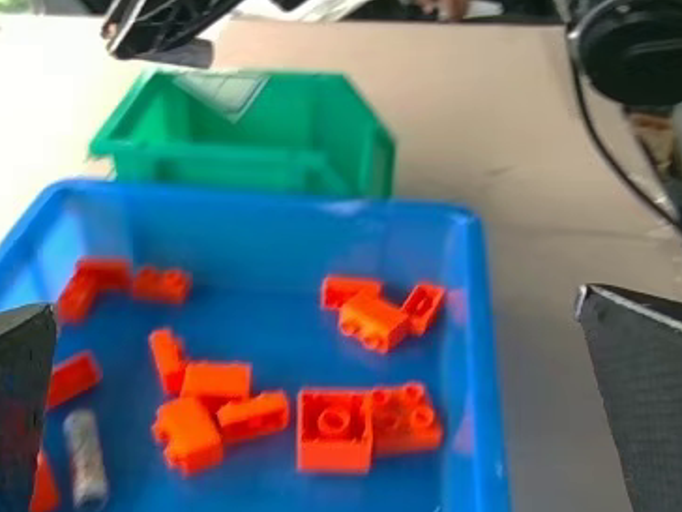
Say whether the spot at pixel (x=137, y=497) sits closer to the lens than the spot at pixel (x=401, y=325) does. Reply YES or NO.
YES

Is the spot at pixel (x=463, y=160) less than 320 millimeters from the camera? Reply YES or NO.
NO

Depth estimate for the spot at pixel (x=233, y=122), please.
477 millimeters

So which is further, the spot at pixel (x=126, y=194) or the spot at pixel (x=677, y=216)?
the spot at pixel (x=677, y=216)

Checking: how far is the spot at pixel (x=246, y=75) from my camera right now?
460 millimeters

